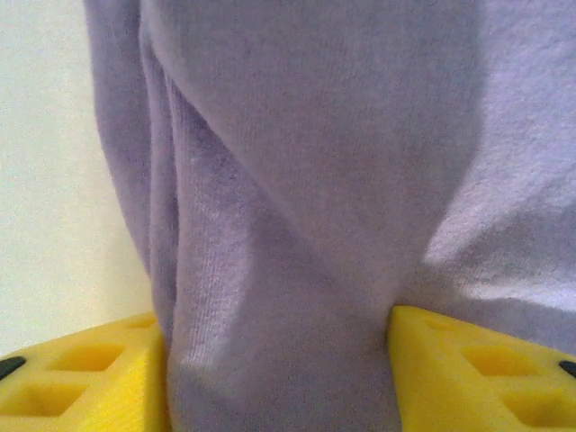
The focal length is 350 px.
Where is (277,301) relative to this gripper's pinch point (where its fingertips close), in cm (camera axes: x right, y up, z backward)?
(-0.3, 1.0, 1.5)

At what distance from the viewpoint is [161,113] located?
7.4cm

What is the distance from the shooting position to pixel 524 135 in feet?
0.257

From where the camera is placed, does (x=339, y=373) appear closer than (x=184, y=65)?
No

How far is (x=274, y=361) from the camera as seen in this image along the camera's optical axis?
0.083 meters

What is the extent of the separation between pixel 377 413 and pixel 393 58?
86mm

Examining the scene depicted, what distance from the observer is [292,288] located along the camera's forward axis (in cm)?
8.1

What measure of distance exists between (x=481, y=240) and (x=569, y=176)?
0.93 inches

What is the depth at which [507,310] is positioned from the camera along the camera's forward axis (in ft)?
0.284

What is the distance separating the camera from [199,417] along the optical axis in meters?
0.076

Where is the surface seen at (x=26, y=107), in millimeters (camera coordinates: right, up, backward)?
(-61, 25, -82)

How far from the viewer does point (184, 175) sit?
71 millimetres

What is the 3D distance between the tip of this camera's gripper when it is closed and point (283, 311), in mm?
15

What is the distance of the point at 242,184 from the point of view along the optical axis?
73 mm

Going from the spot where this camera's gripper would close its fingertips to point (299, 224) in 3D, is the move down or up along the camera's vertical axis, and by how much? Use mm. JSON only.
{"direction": "up", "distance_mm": 27}

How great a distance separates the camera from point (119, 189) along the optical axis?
0.083 m

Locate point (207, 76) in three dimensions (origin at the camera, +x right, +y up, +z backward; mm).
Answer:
(-15, 26, -66)

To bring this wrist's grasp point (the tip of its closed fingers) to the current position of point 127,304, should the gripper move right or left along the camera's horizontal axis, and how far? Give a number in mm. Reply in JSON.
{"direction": "left", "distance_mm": 44}

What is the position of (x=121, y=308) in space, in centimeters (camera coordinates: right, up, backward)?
(-4.5, -2.5, -9.5)

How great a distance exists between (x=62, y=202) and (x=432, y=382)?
0.094 meters

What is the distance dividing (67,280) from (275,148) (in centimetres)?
6.6

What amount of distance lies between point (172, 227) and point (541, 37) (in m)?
0.087

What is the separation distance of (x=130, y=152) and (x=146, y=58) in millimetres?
21
